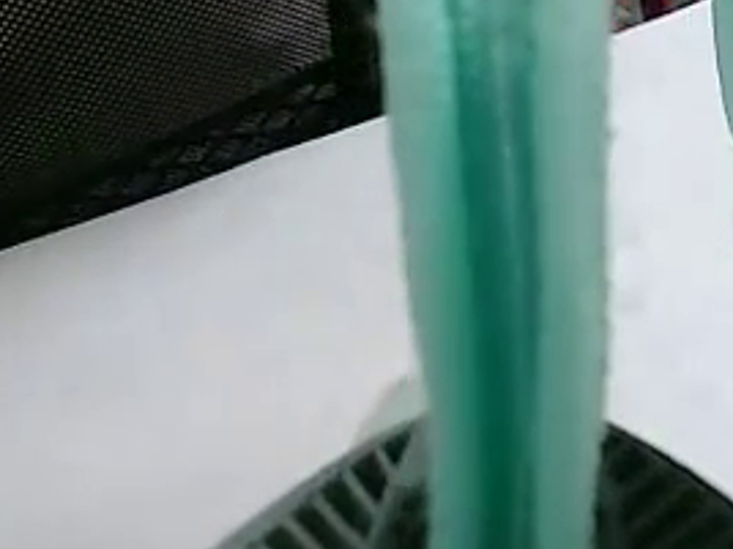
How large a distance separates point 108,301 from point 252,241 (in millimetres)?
50

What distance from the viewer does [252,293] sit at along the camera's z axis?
0.407 meters

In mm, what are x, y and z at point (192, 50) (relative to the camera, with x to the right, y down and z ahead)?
(-91, -119, 670)

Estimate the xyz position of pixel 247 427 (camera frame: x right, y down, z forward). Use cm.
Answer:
(-3.3, 4.3, 36.1)

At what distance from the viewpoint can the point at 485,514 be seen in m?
0.119

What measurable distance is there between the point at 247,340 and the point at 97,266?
77mm

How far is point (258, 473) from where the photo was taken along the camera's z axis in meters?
0.347

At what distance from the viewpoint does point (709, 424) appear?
35.3cm

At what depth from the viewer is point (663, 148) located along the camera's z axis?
18.56 inches

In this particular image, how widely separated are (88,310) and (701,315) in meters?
0.200

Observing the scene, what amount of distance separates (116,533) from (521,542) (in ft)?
0.797

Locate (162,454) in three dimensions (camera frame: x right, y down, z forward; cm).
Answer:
(-5.6, 5.0, 36.1)

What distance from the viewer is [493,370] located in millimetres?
118

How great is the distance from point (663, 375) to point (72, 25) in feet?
1.252

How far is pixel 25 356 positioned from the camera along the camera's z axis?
412mm

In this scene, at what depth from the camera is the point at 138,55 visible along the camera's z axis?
0.660 meters

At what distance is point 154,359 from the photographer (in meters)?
0.394
